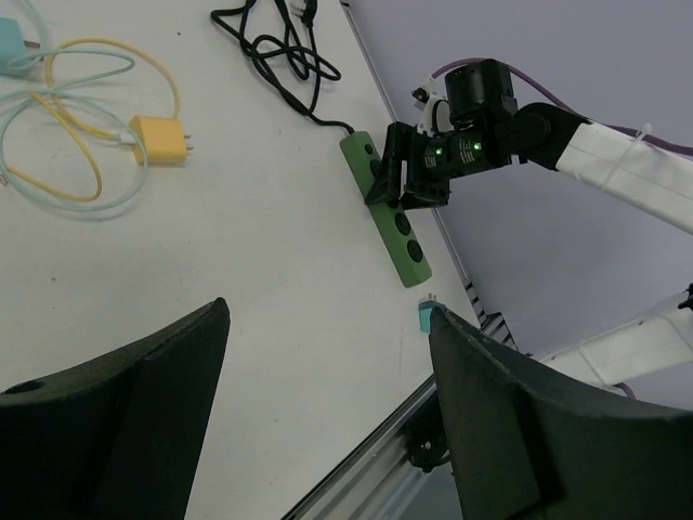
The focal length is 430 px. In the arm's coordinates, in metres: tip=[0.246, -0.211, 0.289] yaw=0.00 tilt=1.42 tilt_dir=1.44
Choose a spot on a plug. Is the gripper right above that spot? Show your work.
Plug: at (167, 146)
Where the gripper would land: (97, 403)
Error right in the picture ≈ -0.010 m, ignoring height (the point only appears right of the landing spot because of the viewpoint)
Error up in the picture ≈ 0.238 m
Picture right, in the arm's axes = (cos(yaw), sin(yaw)) = (cos(0.00), sin(0.00)) = (1.000, 0.000)
Picture up, in the arm's axes = (-sin(yaw), cos(yaw)) = (0.000, 1.000)
Move = error right × picture right + error up × picture up = -0.010 × (1.000, 0.000) + 0.238 × (0.000, 1.000) = (-0.010, 0.238) m
Target = tip + move = (0.246, -0.211) + (-0.010, 0.238) = (0.236, 0.027) m
Distance to move = √((-0.010)² + 0.238²) = 0.238 m
Lined up (within 0.02 m)? 0.238 ≥ 0.02, so no
